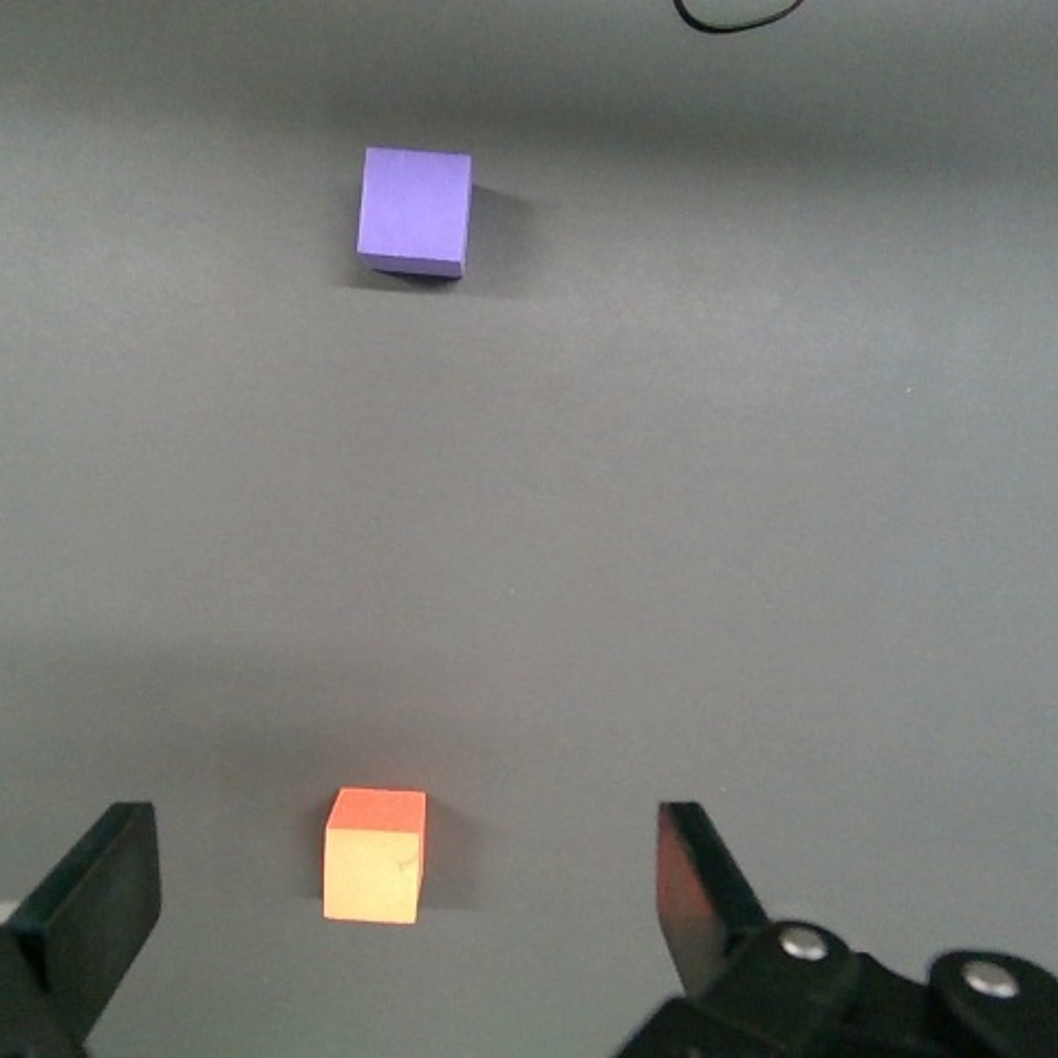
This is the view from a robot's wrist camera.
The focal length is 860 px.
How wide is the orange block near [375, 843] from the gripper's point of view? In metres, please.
About 0.062 metres.
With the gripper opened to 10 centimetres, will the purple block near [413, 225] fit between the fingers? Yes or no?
Yes
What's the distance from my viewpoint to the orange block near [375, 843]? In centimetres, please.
It's 54.2 centimetres away.
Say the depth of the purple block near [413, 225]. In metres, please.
I'd say 0.498 metres.
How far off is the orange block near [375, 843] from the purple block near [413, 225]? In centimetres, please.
It's about 38.0 centimetres.
